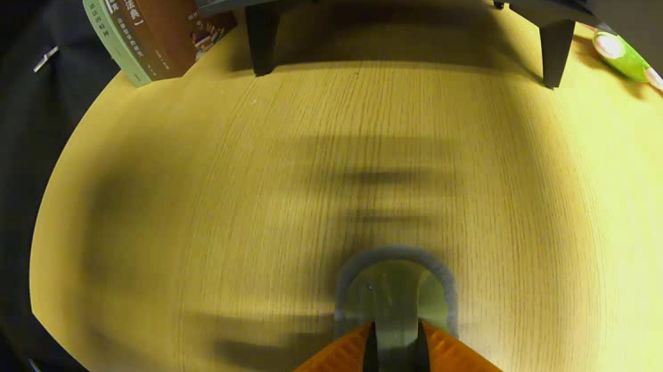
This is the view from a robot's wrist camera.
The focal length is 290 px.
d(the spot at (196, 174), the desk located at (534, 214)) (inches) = 10.8
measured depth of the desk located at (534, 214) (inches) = 6.5
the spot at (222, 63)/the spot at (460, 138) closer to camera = spot at (460, 138)
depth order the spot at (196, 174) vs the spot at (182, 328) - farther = spot at (196, 174)
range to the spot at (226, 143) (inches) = 9.9
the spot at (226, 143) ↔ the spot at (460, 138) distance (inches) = 7.8
